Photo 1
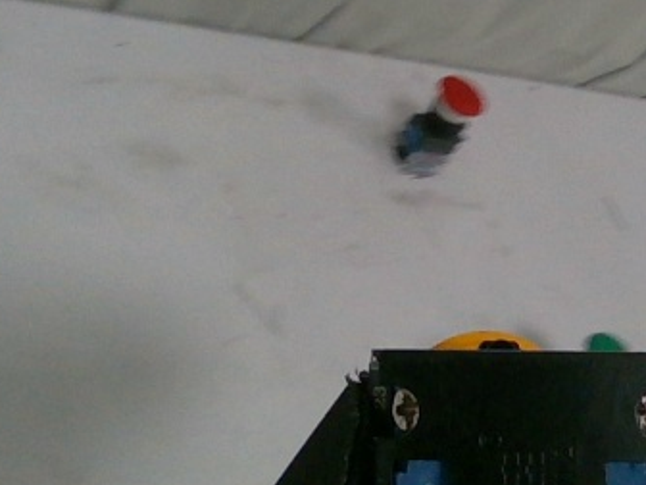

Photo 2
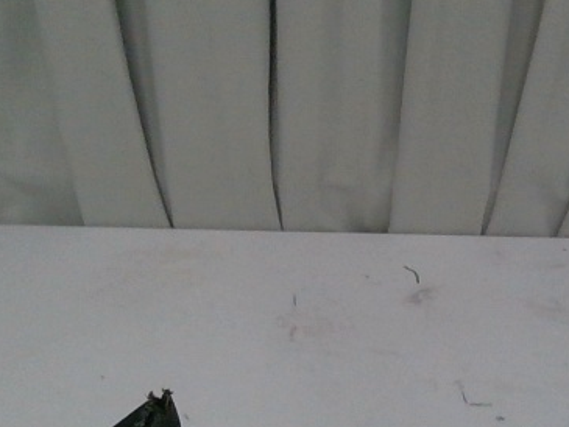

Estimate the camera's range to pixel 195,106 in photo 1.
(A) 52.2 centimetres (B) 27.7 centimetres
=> (A) 52.2 centimetres
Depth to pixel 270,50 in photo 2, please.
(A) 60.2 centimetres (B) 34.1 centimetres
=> (A) 60.2 centimetres
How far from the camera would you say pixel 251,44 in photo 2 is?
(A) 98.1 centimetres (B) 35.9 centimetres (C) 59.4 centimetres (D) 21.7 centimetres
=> (C) 59.4 centimetres
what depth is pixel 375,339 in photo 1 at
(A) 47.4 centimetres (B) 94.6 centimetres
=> (A) 47.4 centimetres
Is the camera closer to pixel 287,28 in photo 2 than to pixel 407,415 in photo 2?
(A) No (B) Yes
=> (A) No
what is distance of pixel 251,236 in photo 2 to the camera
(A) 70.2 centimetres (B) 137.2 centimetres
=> (A) 70.2 centimetres
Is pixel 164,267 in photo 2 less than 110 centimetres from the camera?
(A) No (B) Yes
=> (B) Yes
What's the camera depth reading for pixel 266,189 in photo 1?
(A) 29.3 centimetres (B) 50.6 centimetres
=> (B) 50.6 centimetres
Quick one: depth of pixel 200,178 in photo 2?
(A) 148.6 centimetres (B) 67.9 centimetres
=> (B) 67.9 centimetres
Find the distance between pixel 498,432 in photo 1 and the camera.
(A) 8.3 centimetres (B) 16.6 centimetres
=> (A) 8.3 centimetres
